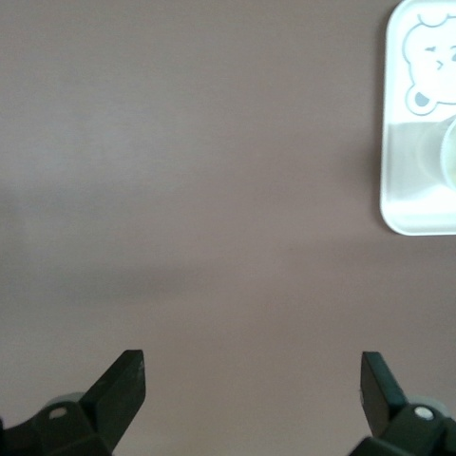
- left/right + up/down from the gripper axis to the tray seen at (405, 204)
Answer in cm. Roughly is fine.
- Right 14 centimetres, then up 7 centimetres.
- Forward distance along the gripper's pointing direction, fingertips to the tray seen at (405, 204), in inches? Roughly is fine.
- 8 inches.
